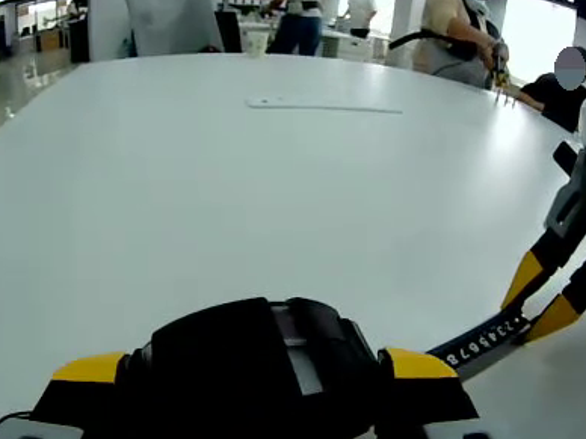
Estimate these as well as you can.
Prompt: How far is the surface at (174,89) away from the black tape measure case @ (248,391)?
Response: Estimated: 24.1 inches.

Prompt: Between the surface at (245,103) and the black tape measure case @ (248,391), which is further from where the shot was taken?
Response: That would be the surface at (245,103).

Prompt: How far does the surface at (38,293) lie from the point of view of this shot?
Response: I'd say 6.5 inches.

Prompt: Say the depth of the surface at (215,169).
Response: That's 12.7 inches.

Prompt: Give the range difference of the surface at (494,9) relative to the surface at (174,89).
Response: 130.9 inches behind.

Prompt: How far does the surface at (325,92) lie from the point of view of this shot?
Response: Looks like 25.2 inches.

